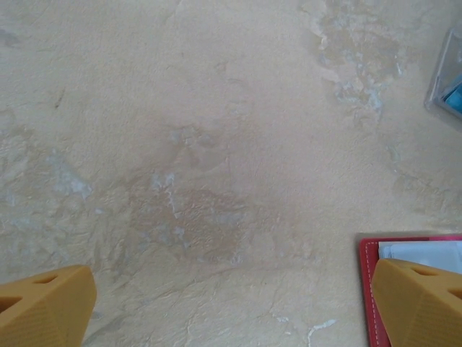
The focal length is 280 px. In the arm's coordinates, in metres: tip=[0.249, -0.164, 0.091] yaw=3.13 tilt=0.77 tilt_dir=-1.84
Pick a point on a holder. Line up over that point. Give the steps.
Holder: at (413, 250)
Spot straight below the gripper: (199, 265)
Error right in the image ≈ 0.141 m
Error up in the image ≈ 0.009 m
Image right, in the arm's axes = (cos(yaw), sin(yaw)) = (cos(3.13), sin(3.13)) = (-1.000, 0.012)
Image up, in the arm's axes = (-sin(yaw), cos(yaw)) = (-0.012, -1.000)
Move = error right · image right + error up · image up = 0.141 · (-1.000, 0.012) + 0.009 · (-0.012, -1.000) = (-0.141, -0.007) m
New position = tip + move = (0.249, -0.164) + (-0.141, -0.007) = (0.108, -0.171) m
Length of the move = √((-0.141)² + (-0.007)²) = 0.141 m
Lined up before the move (within 0.02 m)? 0.141 ≥ 0.02, so no
